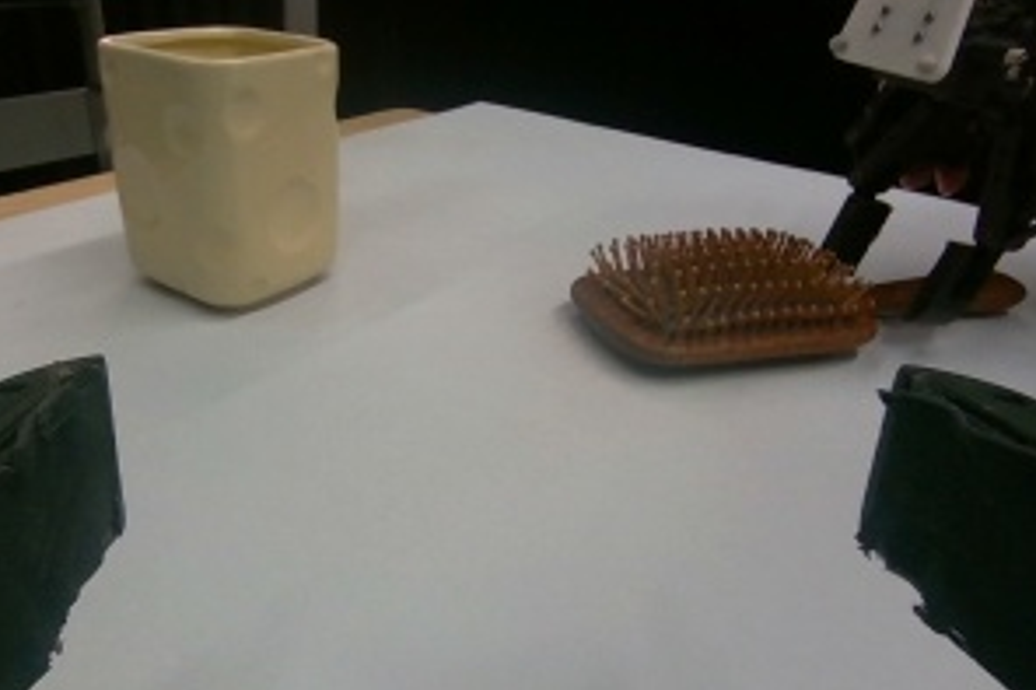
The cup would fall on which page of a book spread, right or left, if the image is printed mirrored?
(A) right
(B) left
A
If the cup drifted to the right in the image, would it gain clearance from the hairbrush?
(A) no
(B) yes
A
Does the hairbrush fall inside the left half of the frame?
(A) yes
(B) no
B
